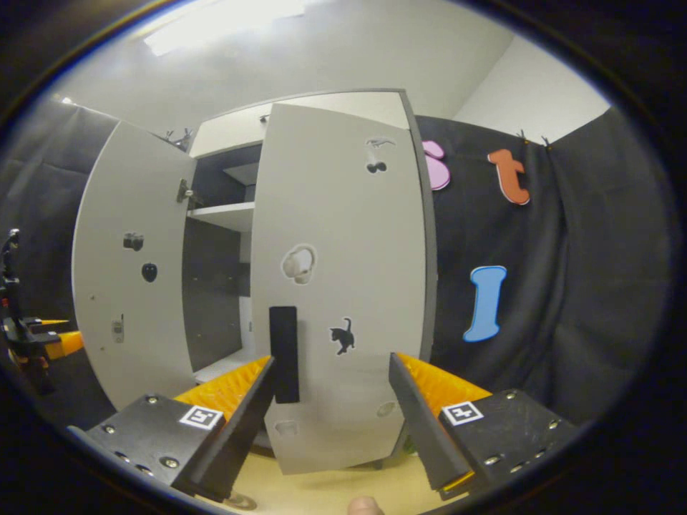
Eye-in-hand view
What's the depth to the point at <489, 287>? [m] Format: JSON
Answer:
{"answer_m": 0.648}
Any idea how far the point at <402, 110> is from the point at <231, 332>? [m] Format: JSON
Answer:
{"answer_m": 0.757}
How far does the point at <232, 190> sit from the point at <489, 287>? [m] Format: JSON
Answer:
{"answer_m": 0.880}
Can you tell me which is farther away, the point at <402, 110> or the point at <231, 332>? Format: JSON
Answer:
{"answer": "point at <231, 332>"}
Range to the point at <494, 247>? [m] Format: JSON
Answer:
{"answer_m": 0.646}
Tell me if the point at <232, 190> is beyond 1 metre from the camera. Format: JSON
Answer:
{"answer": false}
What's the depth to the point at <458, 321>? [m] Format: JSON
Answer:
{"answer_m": 0.657}
